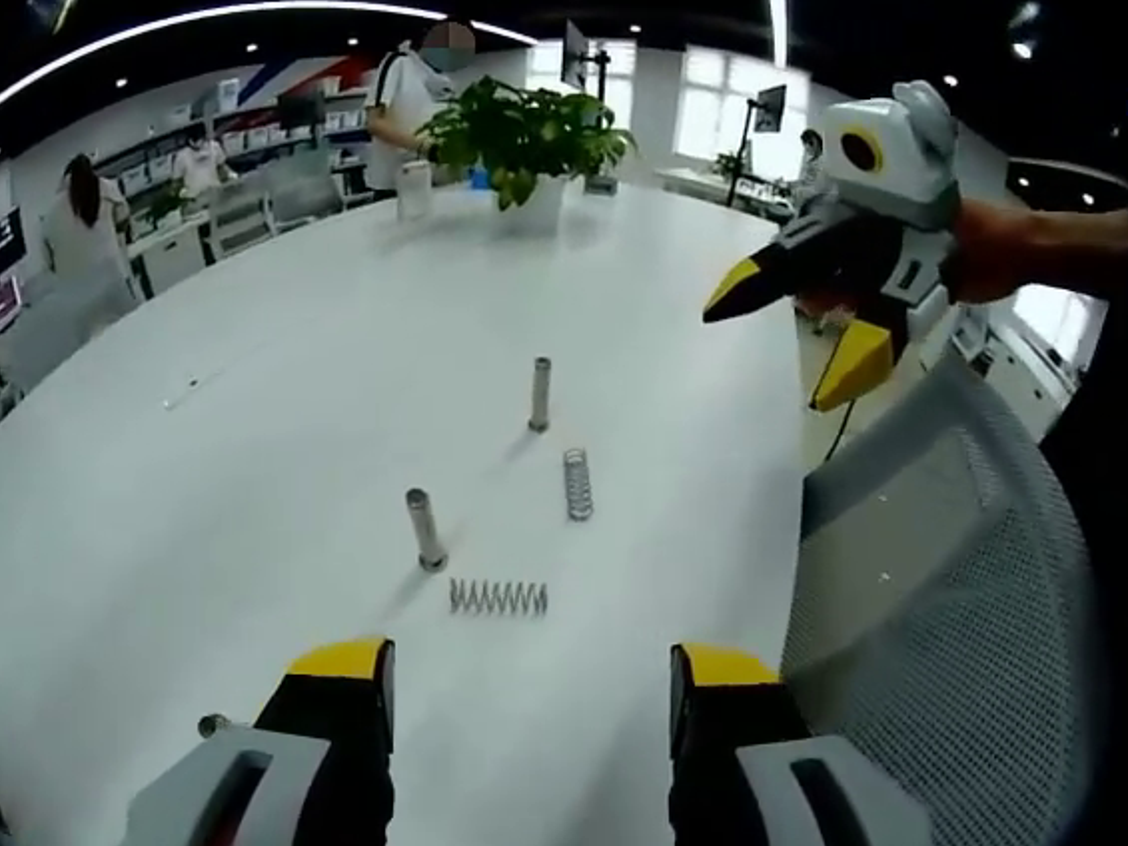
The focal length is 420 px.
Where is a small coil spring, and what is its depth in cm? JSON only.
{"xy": [468, 595], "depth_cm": 22.0}
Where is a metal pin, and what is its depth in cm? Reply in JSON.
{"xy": [434, 555], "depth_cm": 22.3}
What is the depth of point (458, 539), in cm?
24.6
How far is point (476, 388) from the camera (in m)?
0.359
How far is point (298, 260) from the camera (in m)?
0.659
